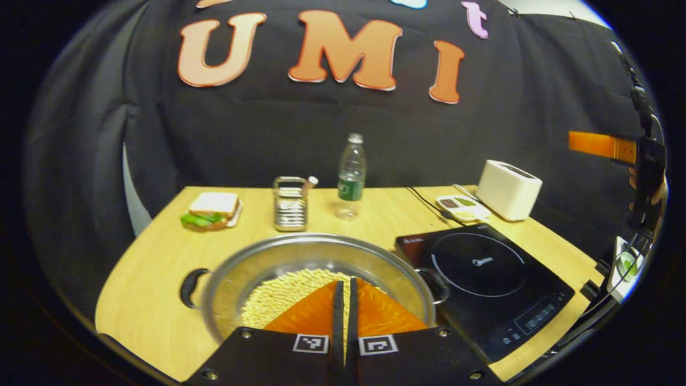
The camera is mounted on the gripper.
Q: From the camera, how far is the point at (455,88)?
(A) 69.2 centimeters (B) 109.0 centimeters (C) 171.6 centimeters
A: (A) 69.2 centimeters
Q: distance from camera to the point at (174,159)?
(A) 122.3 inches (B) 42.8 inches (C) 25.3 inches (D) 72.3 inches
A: (C) 25.3 inches
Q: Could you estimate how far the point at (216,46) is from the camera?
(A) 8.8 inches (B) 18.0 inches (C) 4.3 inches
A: (B) 18.0 inches
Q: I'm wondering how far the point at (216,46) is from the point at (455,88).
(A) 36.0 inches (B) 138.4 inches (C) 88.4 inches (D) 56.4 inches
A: (A) 36.0 inches
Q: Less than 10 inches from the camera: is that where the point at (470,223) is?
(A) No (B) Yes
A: (A) No
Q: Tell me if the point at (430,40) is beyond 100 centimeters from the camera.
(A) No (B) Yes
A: (A) No
